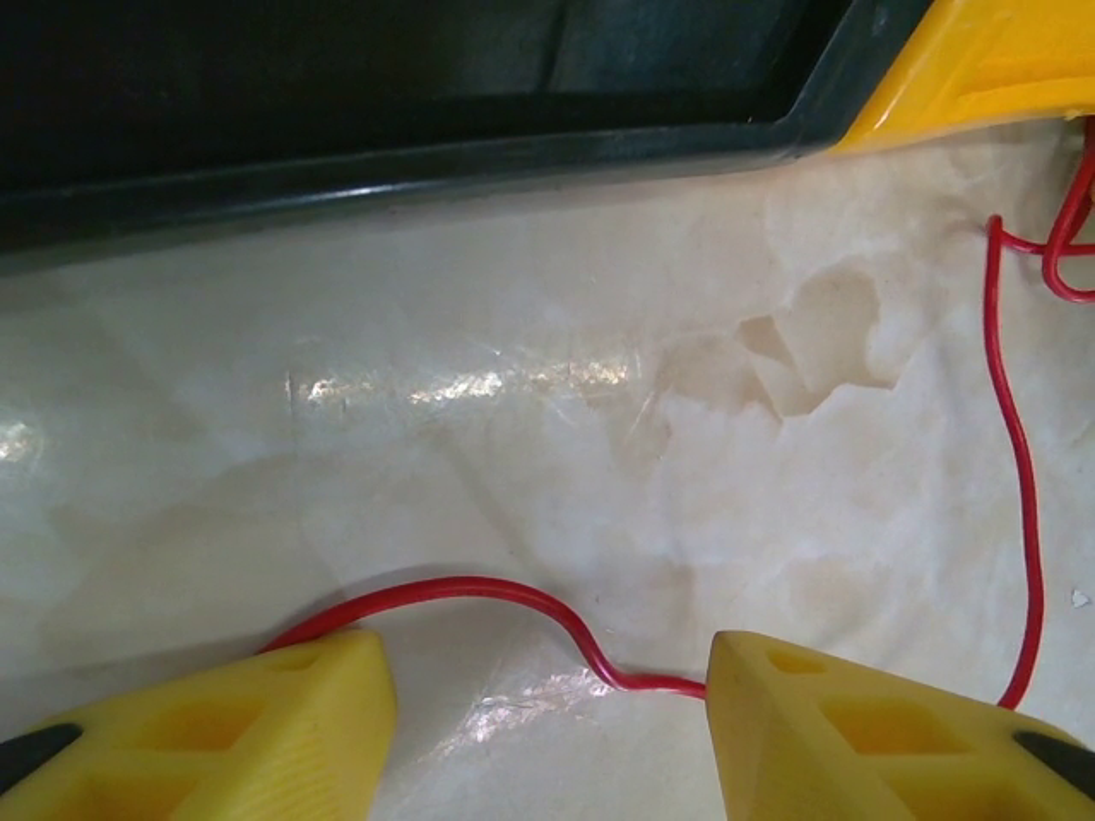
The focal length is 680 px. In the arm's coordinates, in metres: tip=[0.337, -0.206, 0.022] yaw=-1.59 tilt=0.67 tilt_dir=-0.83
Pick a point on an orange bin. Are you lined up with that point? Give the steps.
Orange bin: pixel (993, 69)
Where the gripper would land if it went straight down: (509, 639)
Offset right in the image ≈ 0.057 m
Offset up in the image ≈ 0.085 m
Image right, in the arm's axes = (cos(yaw), sin(yaw)) = (cos(-1.59), sin(-1.59)) = (-0.019, -1.000)
Image up, in the arm's axes = (-sin(yaw), cos(yaw)) = (1.000, -0.019)
Move = offset right × image right + offset up × image up = 0.057 × (-0.019, -1.000) + 0.085 × (1.000, -0.019) = (0.084, -0.059) m
Target = tip + move = (0.337, -0.206) + (0.084, -0.059) = (0.421, -0.265) m
Length of the move = √(0.084² + (-0.059)²) = 0.103 m
Lined up (within 0.02 m)? 0.103 ≥ 0.02, so no
